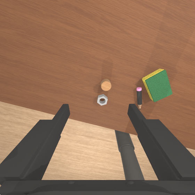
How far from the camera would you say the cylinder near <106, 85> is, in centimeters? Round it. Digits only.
30
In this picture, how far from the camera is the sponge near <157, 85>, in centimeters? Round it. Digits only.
30
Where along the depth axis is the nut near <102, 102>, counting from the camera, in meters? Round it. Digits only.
0.36
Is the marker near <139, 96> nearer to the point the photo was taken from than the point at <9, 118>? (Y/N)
Y
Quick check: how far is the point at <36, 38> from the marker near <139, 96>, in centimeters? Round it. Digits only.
40
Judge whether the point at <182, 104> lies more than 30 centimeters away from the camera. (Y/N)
Y
